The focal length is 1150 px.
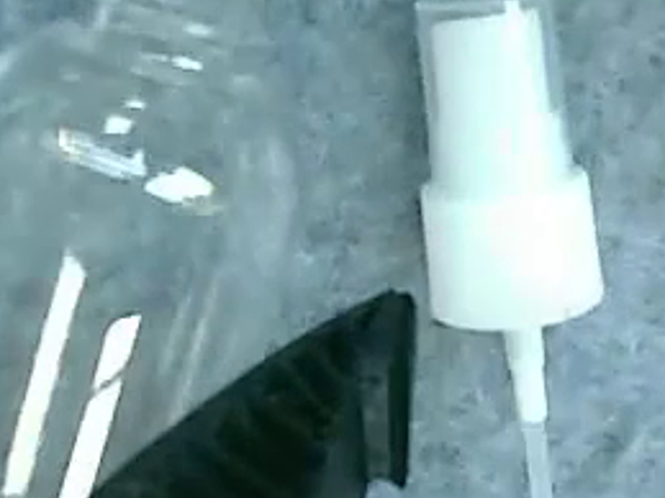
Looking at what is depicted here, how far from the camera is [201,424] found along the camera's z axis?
0.109 m

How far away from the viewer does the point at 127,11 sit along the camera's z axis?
0.506 ft

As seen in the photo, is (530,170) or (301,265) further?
(301,265)

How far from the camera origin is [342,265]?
165 mm

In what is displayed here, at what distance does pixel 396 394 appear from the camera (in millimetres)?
122

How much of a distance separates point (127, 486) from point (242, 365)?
0.068 m

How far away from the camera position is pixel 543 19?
0.501ft

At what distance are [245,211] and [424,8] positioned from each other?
3.7cm

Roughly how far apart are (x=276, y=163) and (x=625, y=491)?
0.072m

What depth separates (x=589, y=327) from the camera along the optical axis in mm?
167

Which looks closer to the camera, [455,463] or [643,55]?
[643,55]

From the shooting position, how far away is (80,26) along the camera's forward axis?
6.11 inches

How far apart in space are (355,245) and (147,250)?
2.8 cm

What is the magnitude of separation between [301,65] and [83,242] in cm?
3.8

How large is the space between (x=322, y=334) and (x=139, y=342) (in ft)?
0.171

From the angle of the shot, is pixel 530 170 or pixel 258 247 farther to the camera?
pixel 258 247

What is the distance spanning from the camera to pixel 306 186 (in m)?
0.161

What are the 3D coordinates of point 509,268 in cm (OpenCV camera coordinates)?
(2.2, 0.3, 14.5)

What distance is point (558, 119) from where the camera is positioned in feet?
0.482

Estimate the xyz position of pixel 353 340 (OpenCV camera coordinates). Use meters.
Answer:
(0.002, 0.009, 0.122)

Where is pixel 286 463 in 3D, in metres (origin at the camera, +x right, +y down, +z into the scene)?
(-0.004, 0.019, 0.106)
